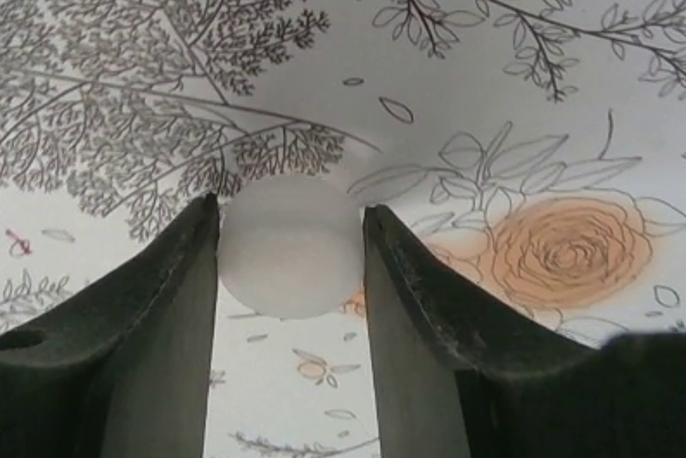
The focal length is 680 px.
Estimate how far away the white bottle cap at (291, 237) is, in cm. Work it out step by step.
True size ≈ 3.1 cm
Opposite edges: (291, 177), (291, 318)
Apparent size = 318 − 177 = 141 px
Depth = focal length × true size / apparent size = 680 × 3.1 / 141 = 15.0 cm
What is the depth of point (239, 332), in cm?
18.4
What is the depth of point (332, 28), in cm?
12.9
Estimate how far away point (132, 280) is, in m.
0.10
